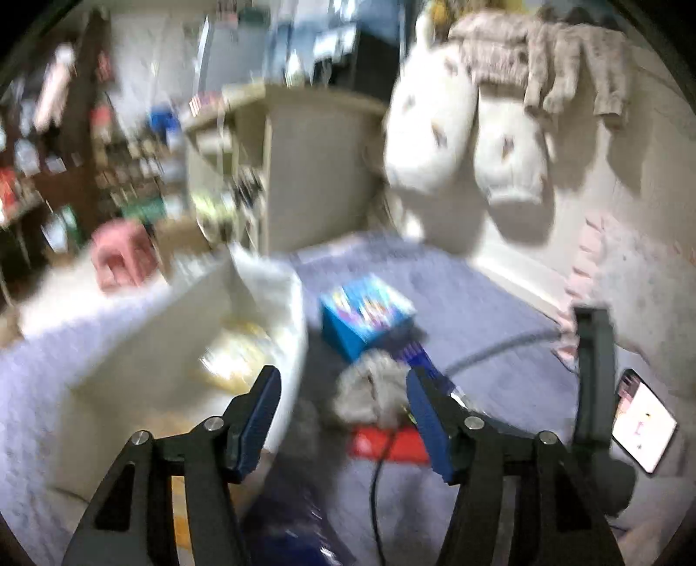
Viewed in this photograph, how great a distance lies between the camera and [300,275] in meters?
0.484

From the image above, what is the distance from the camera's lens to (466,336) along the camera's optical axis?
0.396 m

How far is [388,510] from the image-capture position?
0.620 feet

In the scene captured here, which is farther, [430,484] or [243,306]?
[243,306]

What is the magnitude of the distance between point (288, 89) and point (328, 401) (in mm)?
586

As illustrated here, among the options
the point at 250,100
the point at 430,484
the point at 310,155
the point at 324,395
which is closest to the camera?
the point at 430,484

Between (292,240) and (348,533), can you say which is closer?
(348,533)

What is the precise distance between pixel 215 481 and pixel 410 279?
1.649 ft

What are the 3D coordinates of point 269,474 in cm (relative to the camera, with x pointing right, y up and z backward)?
(-7.0, -16.2, -20.9)

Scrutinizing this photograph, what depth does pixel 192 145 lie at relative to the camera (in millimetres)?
888

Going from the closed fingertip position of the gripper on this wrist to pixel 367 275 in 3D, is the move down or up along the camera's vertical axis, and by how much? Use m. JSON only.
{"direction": "up", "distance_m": 0.088}

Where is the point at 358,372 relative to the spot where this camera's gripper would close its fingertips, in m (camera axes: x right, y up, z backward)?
(0.013, -0.031, -0.118)

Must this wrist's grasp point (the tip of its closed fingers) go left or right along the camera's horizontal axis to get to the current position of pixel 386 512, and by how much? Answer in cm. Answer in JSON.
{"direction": "right", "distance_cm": 3.9}

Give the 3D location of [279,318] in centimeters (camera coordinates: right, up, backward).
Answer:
(-8.3, -1.9, -33.9)

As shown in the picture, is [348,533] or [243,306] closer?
[348,533]

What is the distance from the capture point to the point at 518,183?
1.297 feet

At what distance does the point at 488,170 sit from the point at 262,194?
48.8 cm

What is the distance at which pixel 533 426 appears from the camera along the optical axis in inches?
10.10

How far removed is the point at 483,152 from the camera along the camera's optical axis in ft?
1.369

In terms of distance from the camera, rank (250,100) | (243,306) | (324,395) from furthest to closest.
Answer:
(250,100) > (243,306) > (324,395)

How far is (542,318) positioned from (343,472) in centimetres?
48.2

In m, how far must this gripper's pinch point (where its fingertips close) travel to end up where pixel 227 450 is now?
0.075

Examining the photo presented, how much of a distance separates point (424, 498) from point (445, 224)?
0.606m

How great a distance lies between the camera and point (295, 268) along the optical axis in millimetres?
493

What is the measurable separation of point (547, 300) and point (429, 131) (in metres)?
0.446

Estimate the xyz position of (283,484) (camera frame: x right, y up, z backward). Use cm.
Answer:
(-5.6, -16.7, -20.2)

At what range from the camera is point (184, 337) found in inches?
10.83
